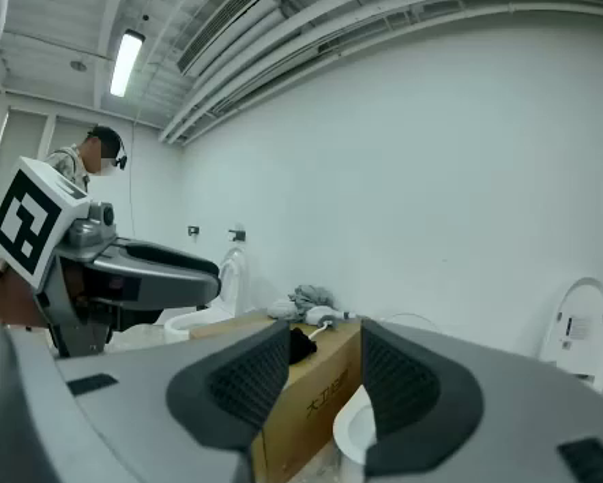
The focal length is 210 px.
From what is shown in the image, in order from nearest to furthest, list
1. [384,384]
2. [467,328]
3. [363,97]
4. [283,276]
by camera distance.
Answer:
[384,384] → [467,328] → [363,97] → [283,276]

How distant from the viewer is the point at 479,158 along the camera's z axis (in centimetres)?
77.9

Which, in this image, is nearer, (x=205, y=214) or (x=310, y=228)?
(x=310, y=228)

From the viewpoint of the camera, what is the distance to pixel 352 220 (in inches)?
49.74

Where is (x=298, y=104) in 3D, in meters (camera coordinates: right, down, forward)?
(-0.047, -1.198, 1.574)

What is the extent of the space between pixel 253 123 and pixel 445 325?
94.72 inches

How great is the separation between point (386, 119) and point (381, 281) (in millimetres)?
1009

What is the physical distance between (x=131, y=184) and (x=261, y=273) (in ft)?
9.540

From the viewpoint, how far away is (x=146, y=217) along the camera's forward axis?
3034 mm

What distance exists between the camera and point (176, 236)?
11.027 ft

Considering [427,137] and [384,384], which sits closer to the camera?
[384,384]

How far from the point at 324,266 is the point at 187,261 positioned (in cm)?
123.2

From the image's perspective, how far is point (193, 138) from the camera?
118.52 inches

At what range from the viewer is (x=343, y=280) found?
1.307m

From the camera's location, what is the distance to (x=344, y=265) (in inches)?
51.27

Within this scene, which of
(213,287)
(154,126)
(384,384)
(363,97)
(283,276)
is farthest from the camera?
(154,126)

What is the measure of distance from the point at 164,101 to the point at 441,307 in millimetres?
3920

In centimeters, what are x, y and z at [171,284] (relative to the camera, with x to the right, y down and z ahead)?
(-9.4, 3.2, 13.8)

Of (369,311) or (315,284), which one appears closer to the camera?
(369,311)

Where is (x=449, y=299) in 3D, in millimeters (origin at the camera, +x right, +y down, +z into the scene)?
(752, 317, 902)

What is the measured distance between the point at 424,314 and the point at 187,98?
3238 mm

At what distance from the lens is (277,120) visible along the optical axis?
1738 millimetres

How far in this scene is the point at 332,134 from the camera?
1.355 m
